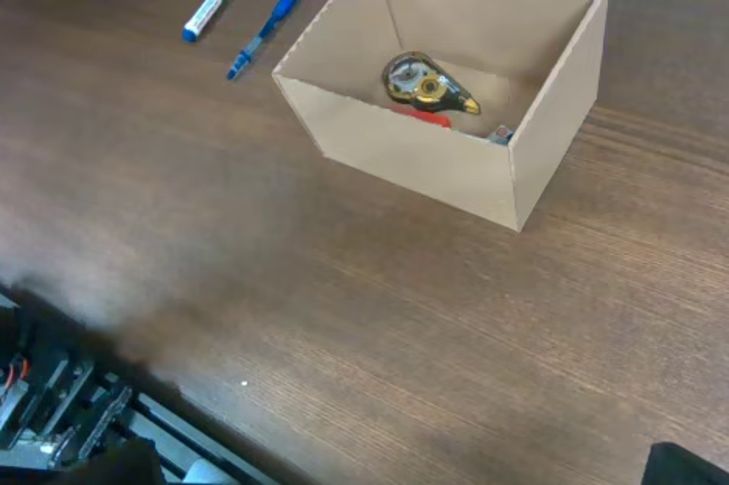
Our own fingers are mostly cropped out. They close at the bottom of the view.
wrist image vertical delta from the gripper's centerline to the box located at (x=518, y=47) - up 7 cm
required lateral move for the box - right
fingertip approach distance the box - 37 cm
